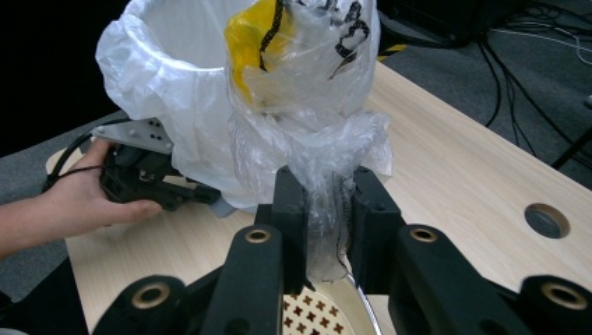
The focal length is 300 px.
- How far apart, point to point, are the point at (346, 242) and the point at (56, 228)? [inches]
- about 13.0 inches
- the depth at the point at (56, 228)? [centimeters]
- about 30.0 centimeters
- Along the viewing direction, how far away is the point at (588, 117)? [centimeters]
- about 130.6 centimeters
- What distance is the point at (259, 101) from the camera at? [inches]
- about 4.6 inches
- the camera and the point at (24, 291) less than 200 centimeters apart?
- yes
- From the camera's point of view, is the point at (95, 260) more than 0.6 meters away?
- no
